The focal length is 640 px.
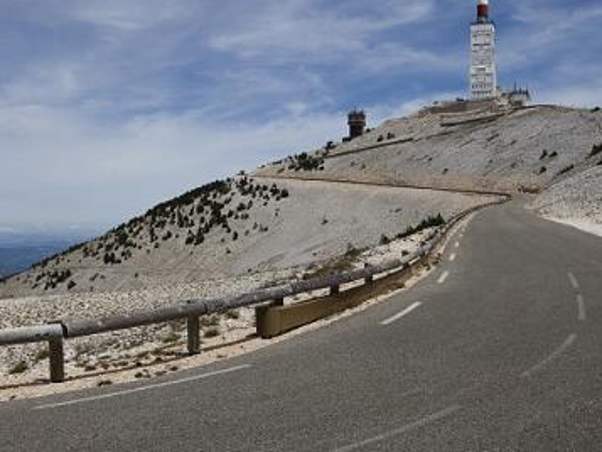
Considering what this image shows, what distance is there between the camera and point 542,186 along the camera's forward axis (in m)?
62.1

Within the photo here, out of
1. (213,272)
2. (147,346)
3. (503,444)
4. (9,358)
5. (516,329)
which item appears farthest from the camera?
(213,272)

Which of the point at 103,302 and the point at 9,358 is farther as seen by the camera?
the point at 103,302

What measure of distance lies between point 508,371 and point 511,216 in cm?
3411

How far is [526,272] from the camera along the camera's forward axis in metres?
19.1

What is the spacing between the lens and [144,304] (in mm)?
25178

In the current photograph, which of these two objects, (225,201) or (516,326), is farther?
(225,201)

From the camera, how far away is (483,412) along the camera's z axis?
7.38 metres

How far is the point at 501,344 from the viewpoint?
10.5 meters

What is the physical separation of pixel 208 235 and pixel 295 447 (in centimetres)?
5240

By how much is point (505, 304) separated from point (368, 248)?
17270mm

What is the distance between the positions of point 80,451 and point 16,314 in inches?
870

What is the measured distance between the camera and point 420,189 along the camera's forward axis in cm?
5925

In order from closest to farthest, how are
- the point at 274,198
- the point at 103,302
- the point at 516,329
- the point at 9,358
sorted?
the point at 516,329 → the point at 9,358 → the point at 103,302 → the point at 274,198

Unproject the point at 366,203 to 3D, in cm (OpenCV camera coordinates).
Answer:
(549, -196, 5497)

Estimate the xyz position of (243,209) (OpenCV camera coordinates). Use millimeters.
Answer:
(-5668, -1581, 62640)

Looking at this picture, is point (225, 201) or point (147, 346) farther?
point (225, 201)

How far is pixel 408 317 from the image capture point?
43.7 feet

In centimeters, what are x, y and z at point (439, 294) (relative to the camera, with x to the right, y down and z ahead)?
(334, 165, 1607)

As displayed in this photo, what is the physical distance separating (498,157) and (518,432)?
2807 inches

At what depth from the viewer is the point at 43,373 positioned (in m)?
11.1

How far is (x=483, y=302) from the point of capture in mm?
14451

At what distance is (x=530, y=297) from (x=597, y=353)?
16.6ft
